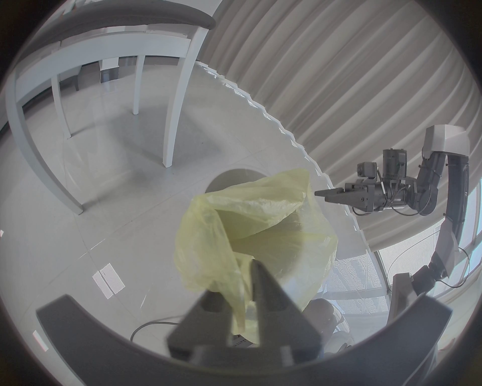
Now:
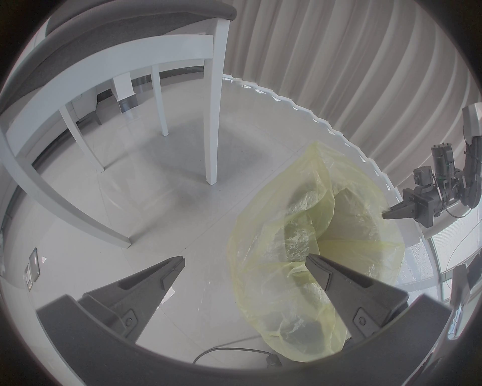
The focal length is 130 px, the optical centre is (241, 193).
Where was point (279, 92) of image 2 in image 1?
[254, 98]
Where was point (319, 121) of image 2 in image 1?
[285, 133]
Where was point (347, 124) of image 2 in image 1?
[309, 139]
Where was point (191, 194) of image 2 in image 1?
[146, 173]
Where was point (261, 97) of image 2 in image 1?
[237, 98]
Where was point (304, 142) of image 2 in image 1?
[264, 147]
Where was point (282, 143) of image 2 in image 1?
[242, 144]
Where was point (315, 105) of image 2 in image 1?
[285, 118]
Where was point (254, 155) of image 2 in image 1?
[212, 148]
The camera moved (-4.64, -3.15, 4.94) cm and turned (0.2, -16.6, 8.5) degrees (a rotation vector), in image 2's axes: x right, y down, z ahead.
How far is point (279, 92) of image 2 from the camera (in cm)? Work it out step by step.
In image 1: (254, 98)
Lens distortion: too large to triangulate
Estimated depth ≈ 104.9 cm
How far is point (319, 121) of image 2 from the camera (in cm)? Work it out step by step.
In image 1: (285, 133)
Lens distortion: too large to triangulate
Estimated depth ≈ 99.7 cm
